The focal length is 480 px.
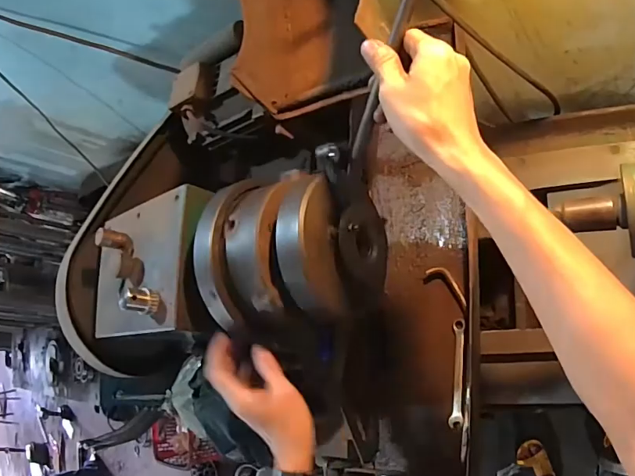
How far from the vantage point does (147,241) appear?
1.860 feet

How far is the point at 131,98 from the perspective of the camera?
4.119ft

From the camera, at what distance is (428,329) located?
0.593m

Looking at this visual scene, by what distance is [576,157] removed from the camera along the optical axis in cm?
53.5

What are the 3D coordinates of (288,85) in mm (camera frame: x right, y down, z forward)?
(-41, -196, 597)

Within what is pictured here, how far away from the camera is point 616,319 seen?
24.3cm

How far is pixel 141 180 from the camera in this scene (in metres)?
0.812

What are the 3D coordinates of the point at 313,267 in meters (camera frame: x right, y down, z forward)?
(-0.004, 0.026, 0.434)

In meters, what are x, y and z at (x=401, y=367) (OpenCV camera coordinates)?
(0.108, 0.168, 0.600)

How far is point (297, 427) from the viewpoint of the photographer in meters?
0.438

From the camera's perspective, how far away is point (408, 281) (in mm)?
627

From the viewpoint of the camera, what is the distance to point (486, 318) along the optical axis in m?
0.569
